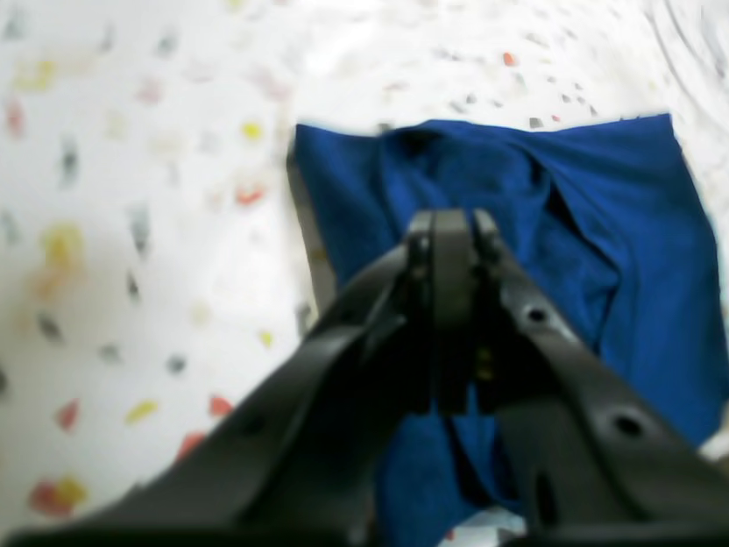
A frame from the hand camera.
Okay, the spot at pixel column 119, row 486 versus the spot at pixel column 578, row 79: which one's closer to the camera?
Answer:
The spot at pixel column 119, row 486
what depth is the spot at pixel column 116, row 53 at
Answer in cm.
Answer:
21.6 cm
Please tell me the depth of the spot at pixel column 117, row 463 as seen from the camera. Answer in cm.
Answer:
16.9 cm
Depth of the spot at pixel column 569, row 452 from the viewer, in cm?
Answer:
6.4 cm
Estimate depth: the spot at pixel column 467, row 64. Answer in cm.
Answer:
27.4 cm
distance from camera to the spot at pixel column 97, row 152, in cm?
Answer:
20.1 cm
